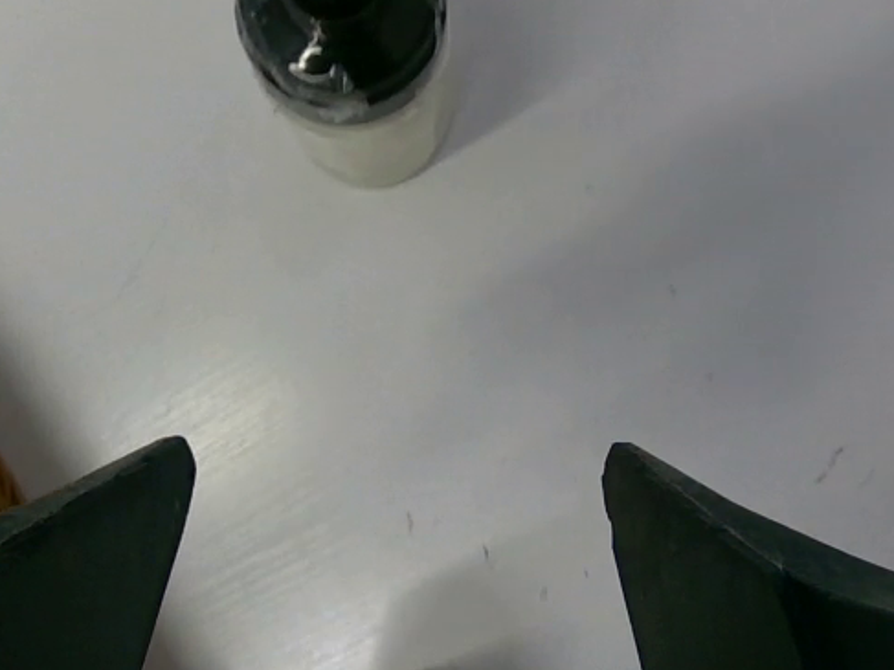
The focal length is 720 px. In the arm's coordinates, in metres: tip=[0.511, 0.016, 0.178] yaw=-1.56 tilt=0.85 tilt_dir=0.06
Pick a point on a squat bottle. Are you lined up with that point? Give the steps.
Squat bottle: pixel (346, 43)
Where the gripper would land, going straight down: (433, 404)
Gap right in the picture ≈ -0.017 m
Gap up in the picture ≈ 0.102 m
Picture right, in the arm's axes = (cos(yaw), sin(yaw)) = (cos(-1.56), sin(-1.56)) = (0.011, -1.000)
Picture up, in the arm's axes = (-sin(yaw), cos(yaw)) = (1.000, 0.011)
Move = gap right × picture right + gap up × picture up = -0.017 × (0.011, -1.000) + 0.102 × (1.000, 0.011) = (0.102, 0.018) m
New position = tip + move = (0.511, 0.016) + (0.102, 0.018) = (0.613, 0.034) m
Length of the move = √(0.102² + 0.018²) = 0.104 m
Lined up (within 0.02 m)? 0.104 ≥ 0.02, so no
